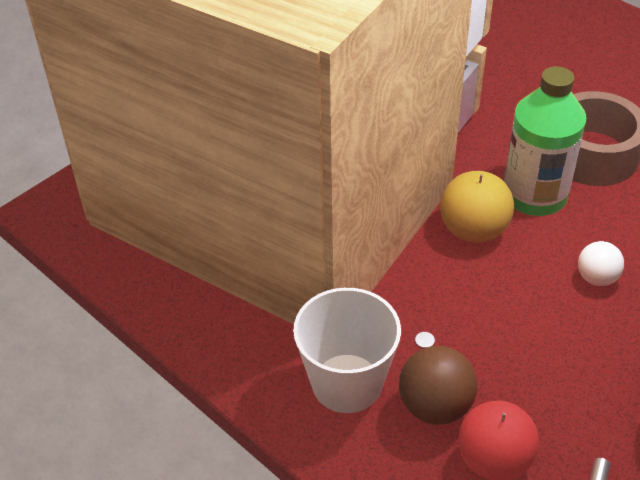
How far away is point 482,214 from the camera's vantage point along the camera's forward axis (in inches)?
37.47

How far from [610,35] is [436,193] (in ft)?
1.26

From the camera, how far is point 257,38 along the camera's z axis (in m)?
0.70

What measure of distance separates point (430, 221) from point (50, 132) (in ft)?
5.62

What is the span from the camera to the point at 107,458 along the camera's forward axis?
6.132 ft

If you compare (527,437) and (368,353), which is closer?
(527,437)

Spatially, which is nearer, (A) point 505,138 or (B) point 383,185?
(B) point 383,185

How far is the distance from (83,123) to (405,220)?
1.046 ft

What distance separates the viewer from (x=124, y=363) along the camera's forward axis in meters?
2.02

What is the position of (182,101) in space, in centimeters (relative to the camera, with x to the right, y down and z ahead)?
(-11.2, -11.2, 80.1)

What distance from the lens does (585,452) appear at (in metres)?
0.83

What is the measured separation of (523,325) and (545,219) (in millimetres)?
144

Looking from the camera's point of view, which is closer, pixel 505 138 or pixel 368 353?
pixel 368 353

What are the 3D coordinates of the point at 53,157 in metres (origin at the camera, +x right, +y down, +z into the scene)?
(-0.662, -0.205, 2.448)

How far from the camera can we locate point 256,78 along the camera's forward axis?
73.2 centimetres

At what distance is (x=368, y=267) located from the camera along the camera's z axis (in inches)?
36.32

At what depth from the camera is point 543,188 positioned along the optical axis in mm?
994

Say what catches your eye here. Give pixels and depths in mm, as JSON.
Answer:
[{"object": "ball", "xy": [601, 263], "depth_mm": 927}, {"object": "bottle", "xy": [545, 145], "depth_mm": 953}]
